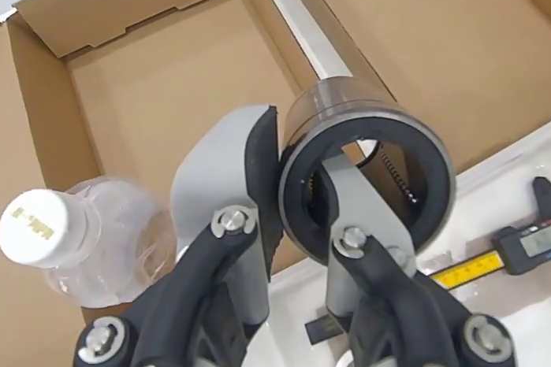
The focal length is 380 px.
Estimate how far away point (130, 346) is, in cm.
7.3
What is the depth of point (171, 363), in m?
0.06
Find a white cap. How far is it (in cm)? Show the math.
Position in the image: (41, 231)
Opposite edges: (0, 218), (85, 238)
Size in pixels = sqrt((85 - 0)^2 + (238 - 218)^2) = 87 px
Physical size ≈ 3.3 cm
Depth = focal length * physical size / size in pixels = 380 * 3.3 / 87 = 14.4 cm
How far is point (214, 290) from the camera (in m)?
0.08
